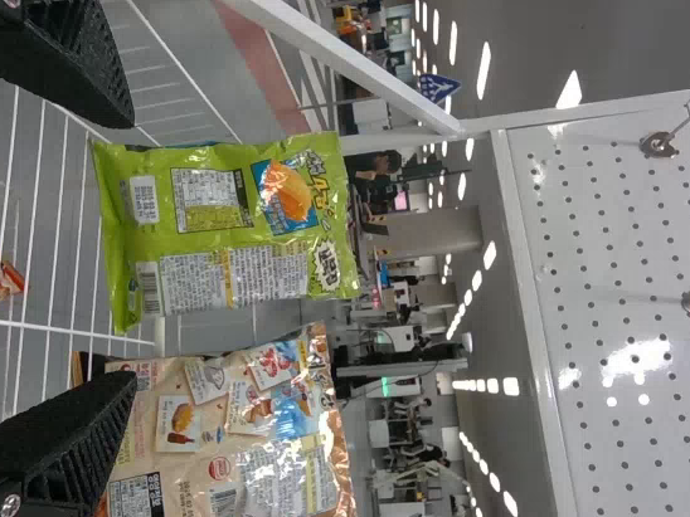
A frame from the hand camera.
> distance from camera to pixel column 122, row 316?
0.416 m
> Report the depth value at the Gkobukchip at column 226, row 232.
0.426 m
